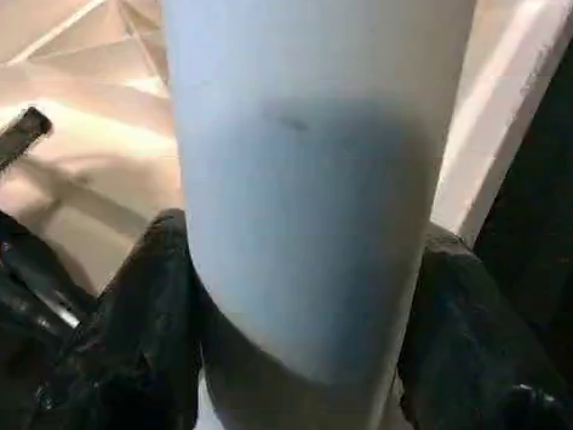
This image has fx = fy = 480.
Is it more than 3.5 centimetres from the camera to the tube at (x=321, y=147)? Return a boolean.
True
depth of the point at (x=513, y=363)
Tell me briefly.
Roughly 6.6 centimetres.
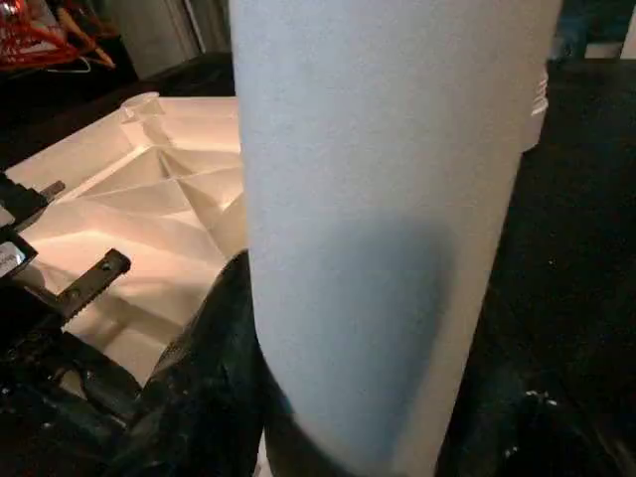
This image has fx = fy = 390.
Is it more than 6 centimetres from the camera to the leg at (x=388, y=199)? Return a boolean.
False
depth of the point at (x=254, y=317)
Tell me briefly.
Roughly 7.0 centimetres.
